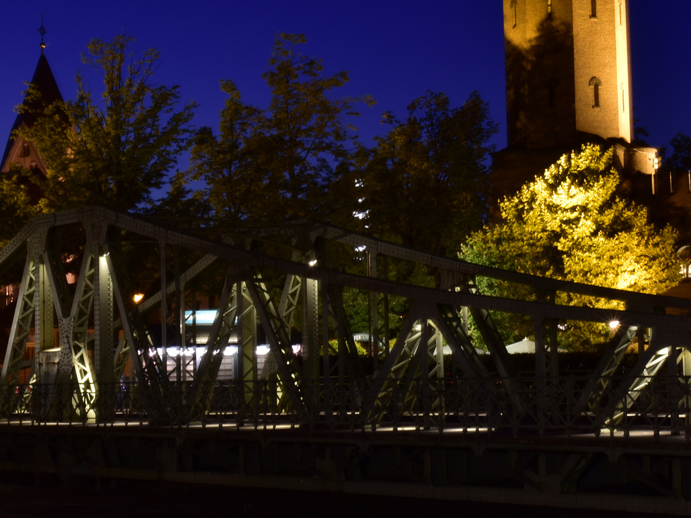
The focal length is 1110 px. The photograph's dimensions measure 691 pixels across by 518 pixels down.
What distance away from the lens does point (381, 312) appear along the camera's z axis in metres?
39.0

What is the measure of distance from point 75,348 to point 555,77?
1396 inches

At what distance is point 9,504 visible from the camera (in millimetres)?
21520

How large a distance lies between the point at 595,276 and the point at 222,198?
14092mm

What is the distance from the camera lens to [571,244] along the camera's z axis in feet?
132

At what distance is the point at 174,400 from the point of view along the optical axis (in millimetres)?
22317

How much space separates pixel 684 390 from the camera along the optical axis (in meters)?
15.5

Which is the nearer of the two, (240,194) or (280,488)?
(280,488)

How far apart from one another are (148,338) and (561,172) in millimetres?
22495

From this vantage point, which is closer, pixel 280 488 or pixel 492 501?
pixel 492 501

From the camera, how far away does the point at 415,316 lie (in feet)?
62.4

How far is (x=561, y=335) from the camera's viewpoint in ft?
128

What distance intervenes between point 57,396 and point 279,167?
10.9 m

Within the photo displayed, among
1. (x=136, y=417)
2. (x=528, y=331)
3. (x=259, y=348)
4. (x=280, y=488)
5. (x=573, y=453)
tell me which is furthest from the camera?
(x=528, y=331)

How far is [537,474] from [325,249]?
34.0 feet

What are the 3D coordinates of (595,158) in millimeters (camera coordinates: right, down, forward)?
(9795, -3939, 43319)

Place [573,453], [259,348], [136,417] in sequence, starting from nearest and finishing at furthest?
[573,453]
[136,417]
[259,348]

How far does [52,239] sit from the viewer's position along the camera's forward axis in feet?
89.6

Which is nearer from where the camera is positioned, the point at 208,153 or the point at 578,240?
the point at 208,153

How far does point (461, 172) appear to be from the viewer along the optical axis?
132 ft

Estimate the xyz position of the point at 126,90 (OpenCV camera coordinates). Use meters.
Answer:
(-6.48, -4.99, 33.18)

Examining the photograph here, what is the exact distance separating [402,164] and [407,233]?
247cm

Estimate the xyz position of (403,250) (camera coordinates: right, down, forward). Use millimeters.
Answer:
(1280, -192, 24724)
